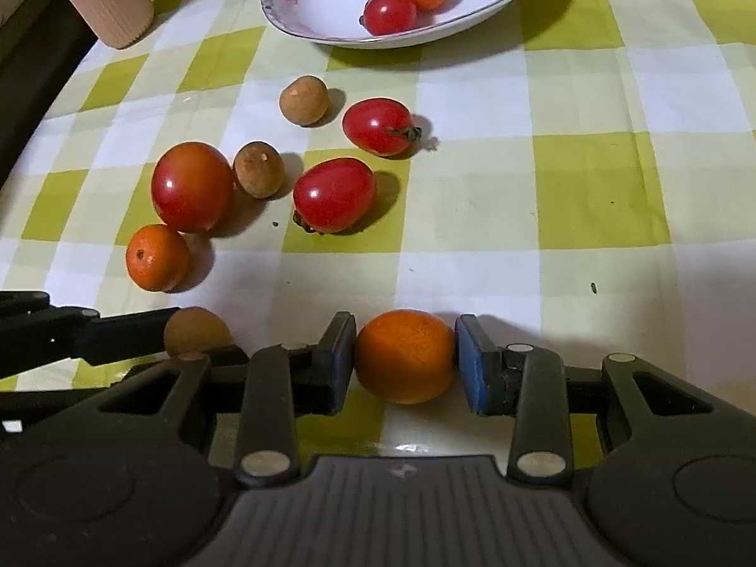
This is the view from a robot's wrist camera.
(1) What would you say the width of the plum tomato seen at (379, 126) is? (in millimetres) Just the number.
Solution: 29
